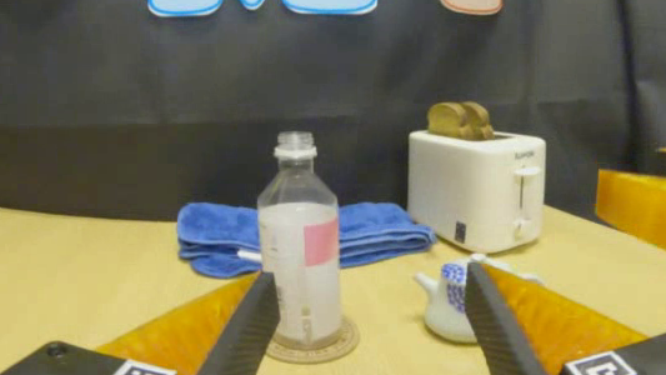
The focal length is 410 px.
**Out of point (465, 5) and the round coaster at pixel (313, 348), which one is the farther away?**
Point (465, 5)

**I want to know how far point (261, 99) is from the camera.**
582mm

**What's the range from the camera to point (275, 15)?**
550mm

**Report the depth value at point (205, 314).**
117mm

